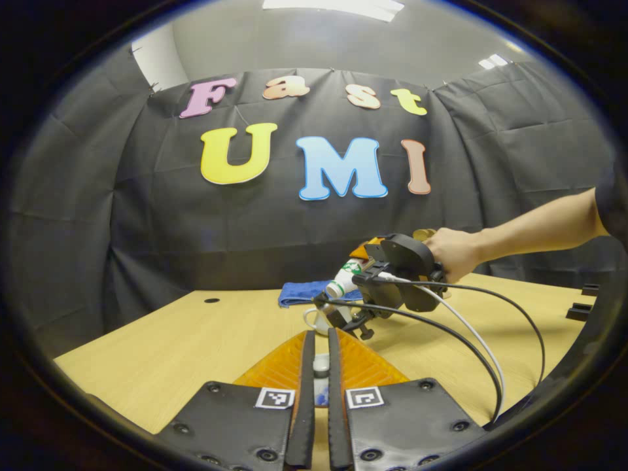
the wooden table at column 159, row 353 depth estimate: 26 cm.
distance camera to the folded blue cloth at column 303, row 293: 64 cm.
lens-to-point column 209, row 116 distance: 81 cm.
